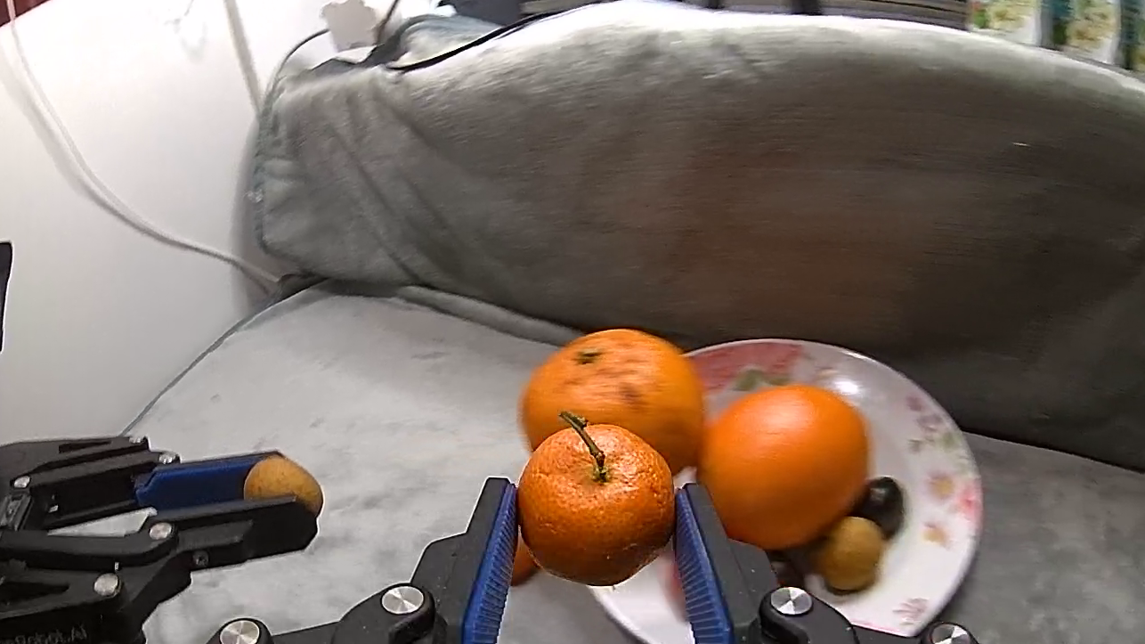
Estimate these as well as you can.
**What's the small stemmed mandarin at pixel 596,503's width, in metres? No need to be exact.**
About 0.04 metres.

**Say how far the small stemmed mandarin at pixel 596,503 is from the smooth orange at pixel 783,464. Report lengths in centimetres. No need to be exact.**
Roughly 10 centimetres.

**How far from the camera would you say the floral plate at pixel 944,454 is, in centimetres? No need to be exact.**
I'd estimate 21 centimetres.

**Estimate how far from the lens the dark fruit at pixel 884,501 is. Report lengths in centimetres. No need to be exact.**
Roughly 20 centimetres.

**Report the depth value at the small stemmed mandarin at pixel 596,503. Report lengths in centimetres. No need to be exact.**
It's roughly 11 centimetres from the lens.

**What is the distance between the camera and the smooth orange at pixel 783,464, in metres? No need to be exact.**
Roughly 0.18 metres from the viewpoint.

